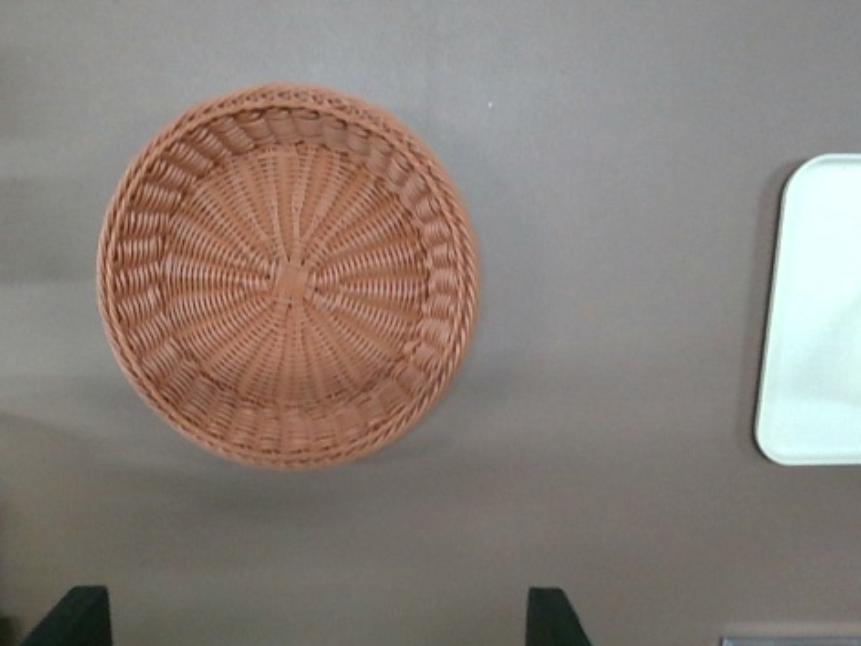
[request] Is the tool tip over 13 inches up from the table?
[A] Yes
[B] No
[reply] A
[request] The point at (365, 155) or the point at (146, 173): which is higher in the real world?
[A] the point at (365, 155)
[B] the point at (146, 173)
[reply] B
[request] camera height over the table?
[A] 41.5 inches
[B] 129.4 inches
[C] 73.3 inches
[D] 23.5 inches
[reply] D
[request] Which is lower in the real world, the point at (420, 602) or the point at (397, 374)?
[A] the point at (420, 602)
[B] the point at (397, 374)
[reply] A
